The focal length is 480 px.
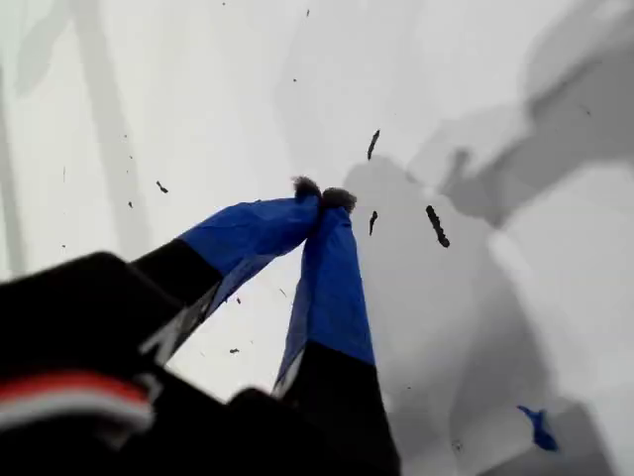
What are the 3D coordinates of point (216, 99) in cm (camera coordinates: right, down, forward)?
(-4.6, -6.5, 22.9)

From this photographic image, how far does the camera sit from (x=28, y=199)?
0.357 meters

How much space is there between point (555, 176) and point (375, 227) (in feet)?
0.204

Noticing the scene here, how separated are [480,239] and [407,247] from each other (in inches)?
1.03

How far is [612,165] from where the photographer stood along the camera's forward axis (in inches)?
5.22

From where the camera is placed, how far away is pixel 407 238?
17.3cm

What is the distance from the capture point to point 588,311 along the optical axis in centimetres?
14.0

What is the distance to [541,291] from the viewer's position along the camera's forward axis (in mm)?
147

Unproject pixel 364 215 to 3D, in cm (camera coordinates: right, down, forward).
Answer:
(1.9, -0.9, 18.3)

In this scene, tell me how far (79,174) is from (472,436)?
0.272 metres

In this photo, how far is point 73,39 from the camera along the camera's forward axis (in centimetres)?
29.9

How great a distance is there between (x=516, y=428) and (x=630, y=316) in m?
0.050

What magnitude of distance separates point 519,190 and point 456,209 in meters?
0.021

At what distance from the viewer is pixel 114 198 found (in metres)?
0.292

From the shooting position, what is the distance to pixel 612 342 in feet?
0.450

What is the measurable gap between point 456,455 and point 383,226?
8.4 centimetres

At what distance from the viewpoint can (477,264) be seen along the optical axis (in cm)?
15.8

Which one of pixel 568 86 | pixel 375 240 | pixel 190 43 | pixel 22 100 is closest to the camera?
pixel 568 86

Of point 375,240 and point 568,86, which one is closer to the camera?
point 568,86

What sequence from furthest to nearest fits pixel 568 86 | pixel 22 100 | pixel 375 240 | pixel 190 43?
pixel 22 100 → pixel 190 43 → pixel 375 240 → pixel 568 86

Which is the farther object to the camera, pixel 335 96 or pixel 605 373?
pixel 335 96

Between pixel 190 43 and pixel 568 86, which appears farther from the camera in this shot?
pixel 190 43

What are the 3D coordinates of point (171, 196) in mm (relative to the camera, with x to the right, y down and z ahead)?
(-75, -22, 258)
